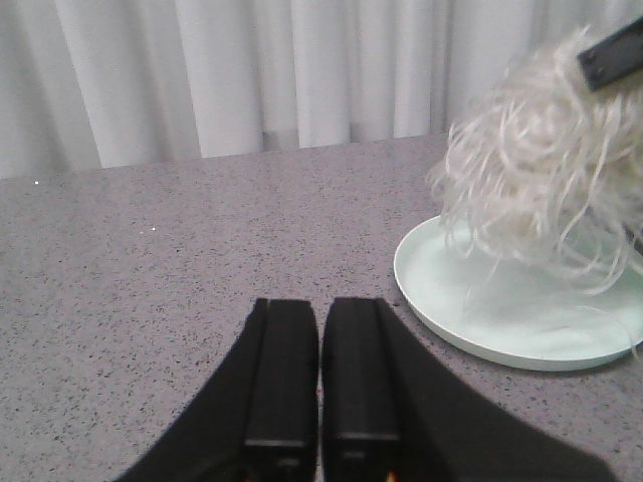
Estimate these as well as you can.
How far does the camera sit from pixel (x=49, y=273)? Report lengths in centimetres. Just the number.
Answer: 44.3
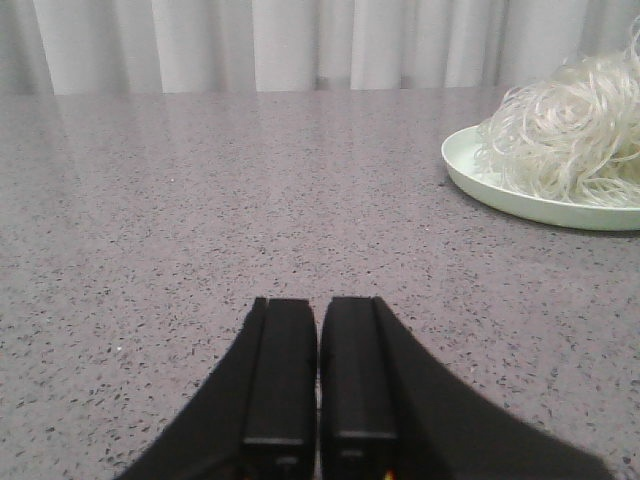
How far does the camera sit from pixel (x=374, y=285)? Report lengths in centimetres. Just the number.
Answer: 25.8
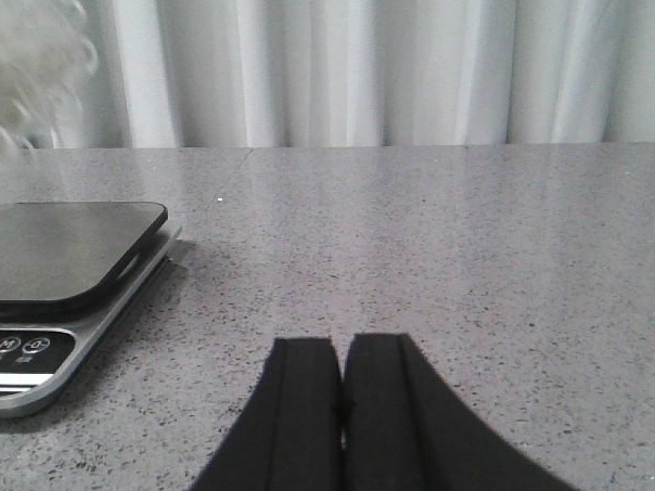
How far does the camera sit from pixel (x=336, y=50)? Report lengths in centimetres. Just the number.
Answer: 66.8
